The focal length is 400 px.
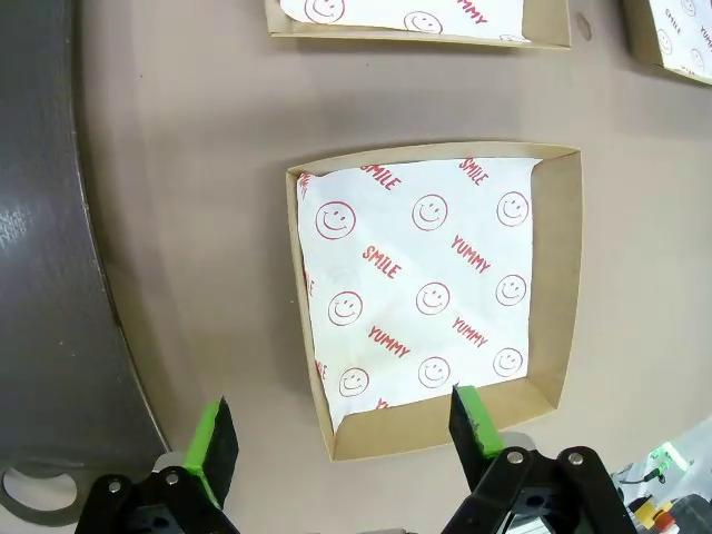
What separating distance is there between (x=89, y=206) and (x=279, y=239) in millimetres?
97

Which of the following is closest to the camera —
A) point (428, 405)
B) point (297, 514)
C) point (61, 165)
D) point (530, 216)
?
point (61, 165)

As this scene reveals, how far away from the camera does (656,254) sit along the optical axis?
22.8 centimetres

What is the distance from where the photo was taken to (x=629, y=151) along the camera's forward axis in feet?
0.663

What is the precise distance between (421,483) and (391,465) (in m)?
0.032

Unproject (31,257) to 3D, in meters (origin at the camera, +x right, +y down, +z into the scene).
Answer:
(-0.163, -0.009, 0.162)

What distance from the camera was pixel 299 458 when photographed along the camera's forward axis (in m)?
0.227

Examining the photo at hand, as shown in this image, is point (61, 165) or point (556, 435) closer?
point (61, 165)

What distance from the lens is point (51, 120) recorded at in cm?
14.4

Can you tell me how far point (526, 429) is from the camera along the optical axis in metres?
0.250

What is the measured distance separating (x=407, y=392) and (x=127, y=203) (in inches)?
6.91

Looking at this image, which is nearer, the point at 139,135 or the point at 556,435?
the point at 139,135

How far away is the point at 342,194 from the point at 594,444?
290 mm

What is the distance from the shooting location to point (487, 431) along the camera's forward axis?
0.347 ft

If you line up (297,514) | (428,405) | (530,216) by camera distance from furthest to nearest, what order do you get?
1. (297,514)
2. (428,405)
3. (530,216)

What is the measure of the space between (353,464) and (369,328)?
0.098 meters

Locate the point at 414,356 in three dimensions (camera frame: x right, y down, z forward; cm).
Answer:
(3.5, 4.3, 21.0)

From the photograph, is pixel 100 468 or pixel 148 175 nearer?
pixel 148 175

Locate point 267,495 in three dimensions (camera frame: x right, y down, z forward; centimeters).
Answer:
(-5.3, 14.4, 23.3)

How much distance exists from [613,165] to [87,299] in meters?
0.305

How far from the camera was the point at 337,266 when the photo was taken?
0.188 meters

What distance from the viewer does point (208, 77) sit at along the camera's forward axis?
158 millimetres

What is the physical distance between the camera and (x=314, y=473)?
9.15 inches
